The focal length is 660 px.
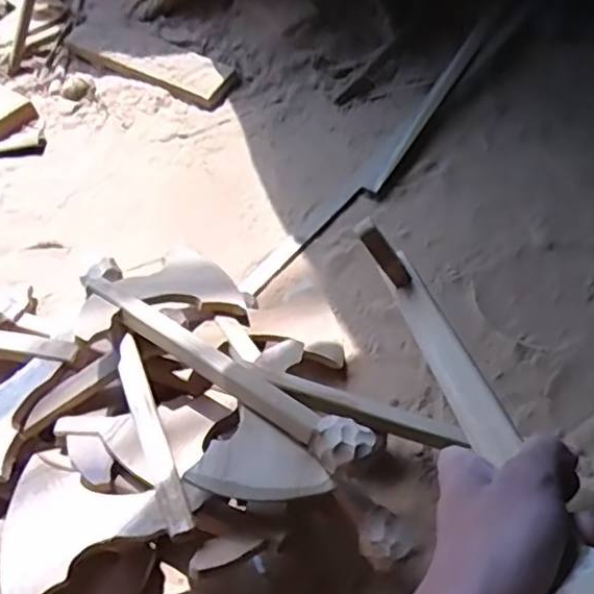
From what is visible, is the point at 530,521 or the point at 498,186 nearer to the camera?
the point at 530,521

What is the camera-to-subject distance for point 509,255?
977 mm

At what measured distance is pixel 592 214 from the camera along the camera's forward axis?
1.01 meters

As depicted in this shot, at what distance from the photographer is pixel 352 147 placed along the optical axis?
43.26 inches

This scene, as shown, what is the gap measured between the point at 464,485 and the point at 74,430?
0.57m

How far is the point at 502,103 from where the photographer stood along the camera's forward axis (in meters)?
1.16

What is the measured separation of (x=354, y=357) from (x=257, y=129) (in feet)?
1.52

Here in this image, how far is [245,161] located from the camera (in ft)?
3.61

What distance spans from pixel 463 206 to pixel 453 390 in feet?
2.27

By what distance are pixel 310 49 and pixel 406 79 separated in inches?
7.20

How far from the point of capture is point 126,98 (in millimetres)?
1180

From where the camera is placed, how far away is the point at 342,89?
3.895 ft

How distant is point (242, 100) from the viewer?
1.17m

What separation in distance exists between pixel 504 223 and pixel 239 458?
1.903 ft

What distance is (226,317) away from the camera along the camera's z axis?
2.746 feet

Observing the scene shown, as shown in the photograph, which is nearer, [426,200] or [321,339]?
[321,339]

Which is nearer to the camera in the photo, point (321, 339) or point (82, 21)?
point (321, 339)

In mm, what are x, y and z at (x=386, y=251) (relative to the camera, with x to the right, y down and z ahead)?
(65, -33, 476)

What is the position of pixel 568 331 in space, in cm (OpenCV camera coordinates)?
(38.7, 5.0, 91.1)

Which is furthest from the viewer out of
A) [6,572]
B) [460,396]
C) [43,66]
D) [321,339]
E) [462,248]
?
[43,66]

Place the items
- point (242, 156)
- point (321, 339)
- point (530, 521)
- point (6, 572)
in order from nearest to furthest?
point (530, 521) < point (6, 572) < point (321, 339) < point (242, 156)

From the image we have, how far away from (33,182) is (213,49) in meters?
0.40

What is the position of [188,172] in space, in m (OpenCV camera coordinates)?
(-0.173, -0.199, 1.081)
